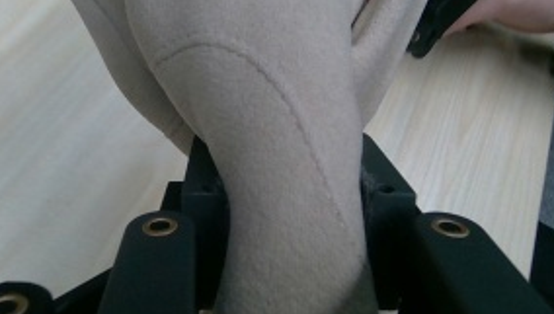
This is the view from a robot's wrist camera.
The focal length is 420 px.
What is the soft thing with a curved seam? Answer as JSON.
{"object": "beige fabric item"}

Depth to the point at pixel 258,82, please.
0.083 m

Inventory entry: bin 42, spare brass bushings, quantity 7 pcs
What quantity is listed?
7 pcs

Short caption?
Gripper holding beige fabric

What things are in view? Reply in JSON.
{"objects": ["beige fabric item", "black gripper jaws", "light wood-grain surface", "part of a hand or arm"]}

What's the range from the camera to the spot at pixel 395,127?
0.300 m

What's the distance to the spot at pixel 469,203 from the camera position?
0.295 m

